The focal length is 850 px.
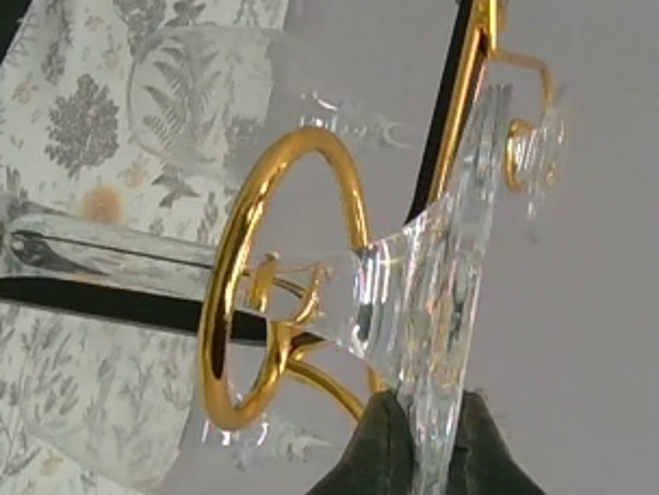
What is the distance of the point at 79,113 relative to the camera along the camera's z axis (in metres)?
0.52

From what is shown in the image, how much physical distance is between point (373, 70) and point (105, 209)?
0.26 metres

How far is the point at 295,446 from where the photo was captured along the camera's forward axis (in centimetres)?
73.2

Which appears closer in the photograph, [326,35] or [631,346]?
[631,346]

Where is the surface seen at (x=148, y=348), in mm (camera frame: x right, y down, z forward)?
(-128, 73, 629)

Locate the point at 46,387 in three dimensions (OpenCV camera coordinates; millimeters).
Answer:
(-170, 85, 537)

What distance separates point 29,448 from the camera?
542mm

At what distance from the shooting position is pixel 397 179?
2.288ft

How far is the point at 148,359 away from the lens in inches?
24.87

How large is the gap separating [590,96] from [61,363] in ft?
1.38

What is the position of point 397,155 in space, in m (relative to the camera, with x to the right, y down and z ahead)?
(0.057, -0.074, 0.698)

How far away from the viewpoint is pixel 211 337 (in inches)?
5.30

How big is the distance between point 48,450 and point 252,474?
0.23 metres

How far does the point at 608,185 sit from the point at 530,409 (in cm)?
18.4

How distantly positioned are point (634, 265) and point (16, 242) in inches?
21.89

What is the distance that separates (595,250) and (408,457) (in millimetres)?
563

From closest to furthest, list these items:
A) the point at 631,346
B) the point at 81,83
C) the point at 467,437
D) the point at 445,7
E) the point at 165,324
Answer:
the point at 467,437, the point at 165,324, the point at 81,83, the point at 631,346, the point at 445,7

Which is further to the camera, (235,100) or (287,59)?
(287,59)

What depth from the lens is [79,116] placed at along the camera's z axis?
525 mm

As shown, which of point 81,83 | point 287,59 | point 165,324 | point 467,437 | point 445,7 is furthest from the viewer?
point 287,59

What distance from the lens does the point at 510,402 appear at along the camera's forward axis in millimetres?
659

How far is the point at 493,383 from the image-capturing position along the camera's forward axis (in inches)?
26.16

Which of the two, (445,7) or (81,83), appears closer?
(81,83)
